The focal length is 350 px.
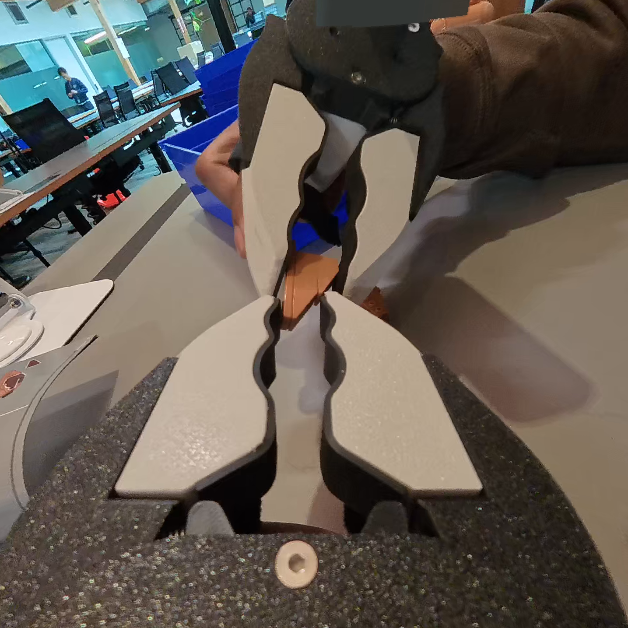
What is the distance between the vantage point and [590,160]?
31.5 cm

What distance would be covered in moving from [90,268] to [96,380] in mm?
263

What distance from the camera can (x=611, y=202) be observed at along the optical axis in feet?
0.936

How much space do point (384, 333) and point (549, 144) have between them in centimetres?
27.4

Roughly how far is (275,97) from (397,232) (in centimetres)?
7.7

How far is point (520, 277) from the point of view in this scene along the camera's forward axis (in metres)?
0.251

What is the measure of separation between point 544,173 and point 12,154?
5074 millimetres

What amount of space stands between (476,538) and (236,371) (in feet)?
0.196

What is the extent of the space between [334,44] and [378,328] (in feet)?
0.432

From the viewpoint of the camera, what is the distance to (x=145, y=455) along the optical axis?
0.220ft

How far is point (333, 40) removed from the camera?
15.7 centimetres

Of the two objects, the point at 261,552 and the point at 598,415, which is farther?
the point at 598,415

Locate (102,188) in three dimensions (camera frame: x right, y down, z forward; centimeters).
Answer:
(-152.7, -88.9, 249.8)

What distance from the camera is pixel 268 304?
0.117 metres

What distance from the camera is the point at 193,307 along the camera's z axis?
337 mm

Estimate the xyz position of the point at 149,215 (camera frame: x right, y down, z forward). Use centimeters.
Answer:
(-28.4, -16.6, 59.6)

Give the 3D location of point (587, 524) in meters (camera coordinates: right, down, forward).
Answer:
(0.106, 0.083, 0.140)

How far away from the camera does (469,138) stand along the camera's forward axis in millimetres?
264

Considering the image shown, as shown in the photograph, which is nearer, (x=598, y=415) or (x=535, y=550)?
(x=535, y=550)

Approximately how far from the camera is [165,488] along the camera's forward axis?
0.061 meters
